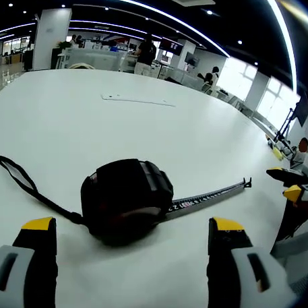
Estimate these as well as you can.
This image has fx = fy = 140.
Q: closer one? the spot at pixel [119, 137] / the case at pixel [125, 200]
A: The case at pixel [125, 200].
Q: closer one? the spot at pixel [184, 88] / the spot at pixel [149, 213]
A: The spot at pixel [149, 213].
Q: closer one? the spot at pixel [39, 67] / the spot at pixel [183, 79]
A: The spot at pixel [183, 79].
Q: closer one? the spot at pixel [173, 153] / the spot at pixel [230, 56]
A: The spot at pixel [173, 153].
